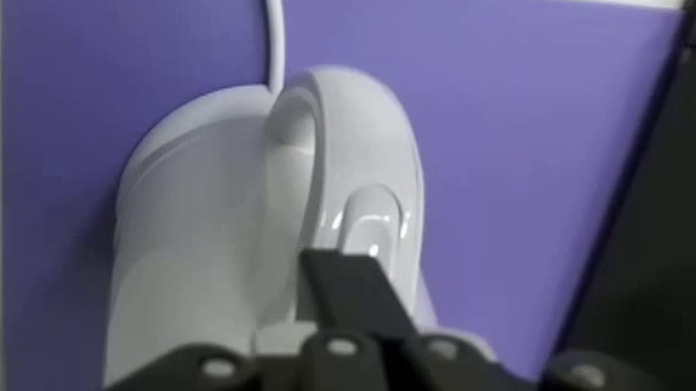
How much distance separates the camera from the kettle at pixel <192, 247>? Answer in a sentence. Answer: The camera sees the kettle at pixel <192, 247> at a depth of 0.306 meters.
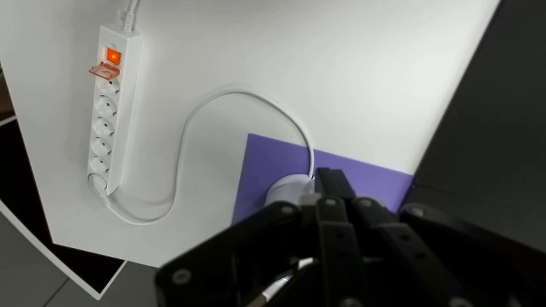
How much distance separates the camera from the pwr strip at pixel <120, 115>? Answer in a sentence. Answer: The camera sees the pwr strip at pixel <120, 115> at a depth of 0.537 meters.
